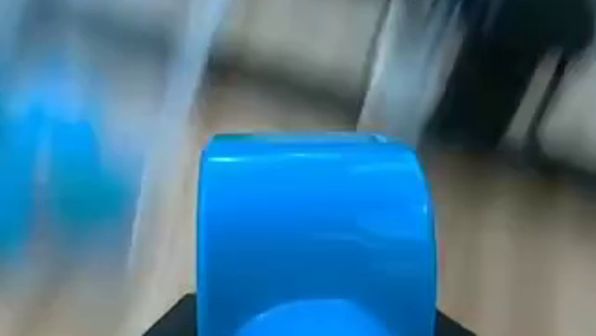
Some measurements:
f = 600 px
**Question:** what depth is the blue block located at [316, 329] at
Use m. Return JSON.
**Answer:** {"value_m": 0.071}

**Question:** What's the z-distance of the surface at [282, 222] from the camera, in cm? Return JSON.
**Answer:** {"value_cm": 8.1}

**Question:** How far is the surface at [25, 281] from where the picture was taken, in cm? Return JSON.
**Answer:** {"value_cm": 33.7}

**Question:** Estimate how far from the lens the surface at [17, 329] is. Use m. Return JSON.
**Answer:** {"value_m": 0.316}

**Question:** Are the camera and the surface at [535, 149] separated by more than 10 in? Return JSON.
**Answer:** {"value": true}

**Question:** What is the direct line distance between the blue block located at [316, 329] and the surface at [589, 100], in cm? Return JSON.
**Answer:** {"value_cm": 56.5}

